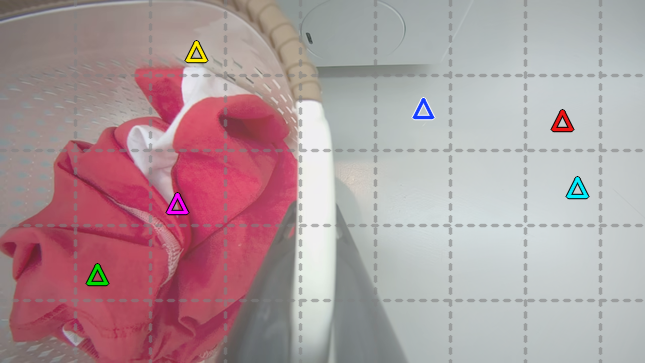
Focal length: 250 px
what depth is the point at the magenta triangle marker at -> 16 cm
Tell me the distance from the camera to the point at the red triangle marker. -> 20 cm
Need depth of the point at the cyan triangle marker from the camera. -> 19 cm
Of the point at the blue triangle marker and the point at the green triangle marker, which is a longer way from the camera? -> The point at the blue triangle marker
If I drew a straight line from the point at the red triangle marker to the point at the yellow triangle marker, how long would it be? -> 29 cm
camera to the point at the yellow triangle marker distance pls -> 15 cm
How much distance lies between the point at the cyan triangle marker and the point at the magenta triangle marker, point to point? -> 31 cm
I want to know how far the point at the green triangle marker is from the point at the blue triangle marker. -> 26 cm
